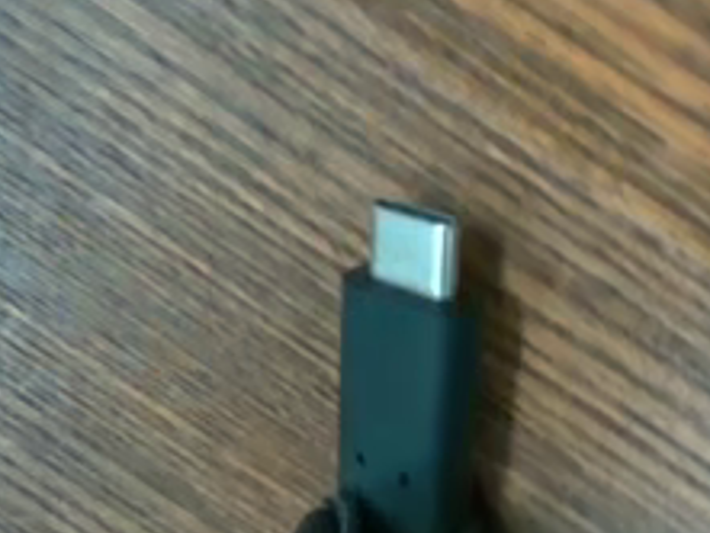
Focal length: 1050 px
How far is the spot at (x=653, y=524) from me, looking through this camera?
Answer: That's 9.5 centimetres.
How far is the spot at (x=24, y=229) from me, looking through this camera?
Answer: That's 9.8 centimetres.
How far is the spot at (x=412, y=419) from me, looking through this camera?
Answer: That's 8.7 centimetres.
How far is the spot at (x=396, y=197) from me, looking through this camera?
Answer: That's 9.0 centimetres.
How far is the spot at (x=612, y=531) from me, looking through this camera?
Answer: That's 9.7 centimetres.
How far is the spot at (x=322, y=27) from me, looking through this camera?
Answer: That's 8.6 centimetres.
